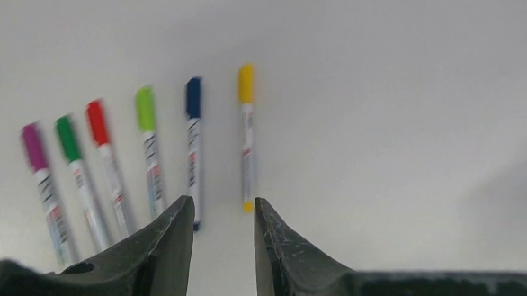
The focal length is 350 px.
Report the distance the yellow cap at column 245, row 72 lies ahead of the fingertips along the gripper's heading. 205 mm
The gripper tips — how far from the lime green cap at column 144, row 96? 203 mm
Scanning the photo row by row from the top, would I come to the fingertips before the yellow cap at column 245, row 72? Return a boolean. false
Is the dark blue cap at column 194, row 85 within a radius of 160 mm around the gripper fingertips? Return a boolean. false
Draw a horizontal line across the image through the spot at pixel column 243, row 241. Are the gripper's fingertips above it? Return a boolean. true
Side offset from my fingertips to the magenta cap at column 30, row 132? left: 178 mm
